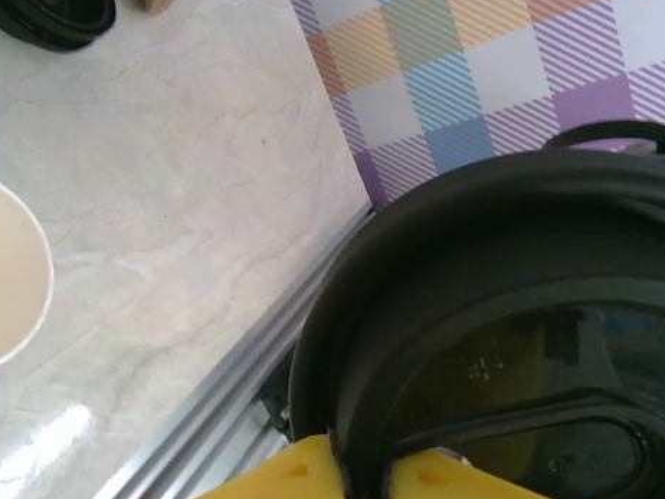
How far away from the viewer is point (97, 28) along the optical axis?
396mm

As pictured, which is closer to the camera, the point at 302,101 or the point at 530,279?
the point at 530,279

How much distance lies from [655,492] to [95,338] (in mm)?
385

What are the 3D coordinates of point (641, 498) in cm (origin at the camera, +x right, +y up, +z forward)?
(5.1, -4.1, 8.8)

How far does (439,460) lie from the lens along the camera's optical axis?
8.1 centimetres

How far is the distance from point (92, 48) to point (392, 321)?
0.44m

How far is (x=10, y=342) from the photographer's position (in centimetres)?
25.5

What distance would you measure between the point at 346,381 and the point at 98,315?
0.36m

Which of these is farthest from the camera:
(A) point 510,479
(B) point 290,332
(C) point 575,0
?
(C) point 575,0

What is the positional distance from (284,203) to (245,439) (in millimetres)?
246

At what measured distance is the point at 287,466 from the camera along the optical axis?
81 millimetres

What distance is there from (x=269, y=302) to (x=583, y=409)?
1.641ft

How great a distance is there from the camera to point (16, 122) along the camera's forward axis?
1.260 ft

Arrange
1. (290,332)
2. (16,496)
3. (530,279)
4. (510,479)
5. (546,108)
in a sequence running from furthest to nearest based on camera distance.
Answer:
(546,108), (290,332), (16,496), (510,479), (530,279)

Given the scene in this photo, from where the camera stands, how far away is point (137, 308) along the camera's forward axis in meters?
0.44

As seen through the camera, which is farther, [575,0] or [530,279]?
[575,0]

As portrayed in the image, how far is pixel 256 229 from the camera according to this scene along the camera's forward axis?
0.57 meters

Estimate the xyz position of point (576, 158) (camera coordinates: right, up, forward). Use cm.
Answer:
(3.4, 1.3, 7.7)

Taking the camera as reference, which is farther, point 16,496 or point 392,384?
point 16,496

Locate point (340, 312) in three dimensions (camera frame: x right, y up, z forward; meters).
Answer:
(0.001, -0.010, 0.091)

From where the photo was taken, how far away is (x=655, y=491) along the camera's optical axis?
0.283 ft

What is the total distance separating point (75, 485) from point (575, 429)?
373 mm

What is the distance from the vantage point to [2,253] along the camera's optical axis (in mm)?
280
